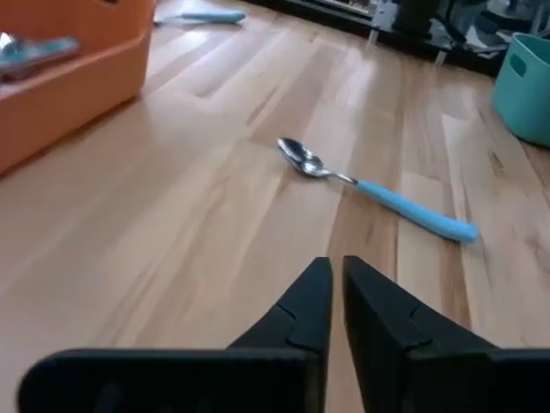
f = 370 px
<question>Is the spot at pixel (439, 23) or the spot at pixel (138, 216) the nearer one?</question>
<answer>the spot at pixel (138, 216)</answer>
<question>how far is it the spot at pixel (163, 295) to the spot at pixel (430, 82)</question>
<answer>44.5 cm</answer>
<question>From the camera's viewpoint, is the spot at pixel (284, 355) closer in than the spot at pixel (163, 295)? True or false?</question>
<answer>true</answer>
